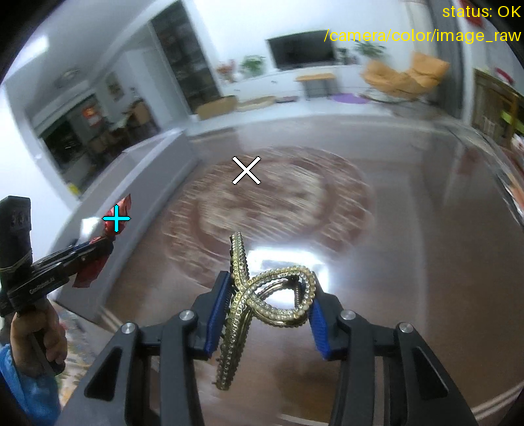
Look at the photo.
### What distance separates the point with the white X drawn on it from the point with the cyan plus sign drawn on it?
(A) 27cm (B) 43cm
(A)

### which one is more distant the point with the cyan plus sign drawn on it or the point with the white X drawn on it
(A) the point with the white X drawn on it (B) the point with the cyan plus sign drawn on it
(A)

